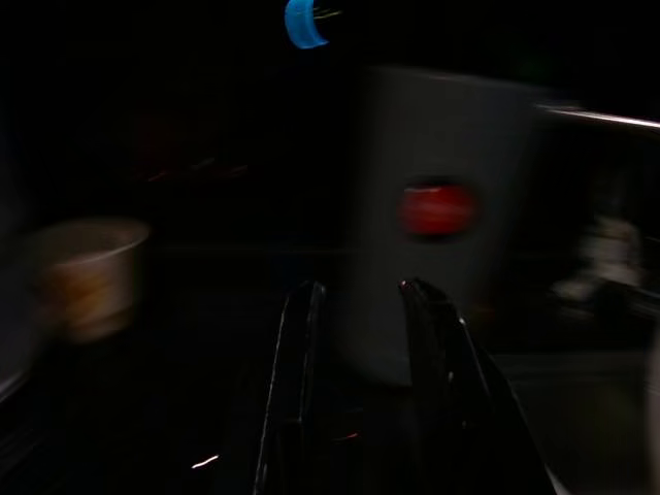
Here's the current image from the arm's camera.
**Question:** From this vantage point, how far off is the point at (461,255) in centimetres? Answer in a sentence.
**Answer:** I'd say 28.1 cm.

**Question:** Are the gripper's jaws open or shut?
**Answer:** The gripper's jaws are open.

**Question:** From the camera, how far is the point at (89,323) in centimetres? Answer in a sentence.
**Answer:** I'd say 32.9 cm.

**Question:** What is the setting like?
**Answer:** It is a very dark, cluttered scene, blurred by motion.

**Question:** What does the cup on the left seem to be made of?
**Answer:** Probably paper or cardboard

**Question:** Work out how far the spot seen at (444,206) is from the camera's viewpoint. Give it in centimetres. Tell me briefly.
**Answer:** 26.1 cm or so.

**Question:** From this vantage point, how far off is the point at (392,249) in centimetres? Answer in a sentence.
**Answer:** The point at (392,249) sits about 27.7 cm away.

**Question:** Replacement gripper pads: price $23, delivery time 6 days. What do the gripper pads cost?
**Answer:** The replacement gripper pads cost $23.

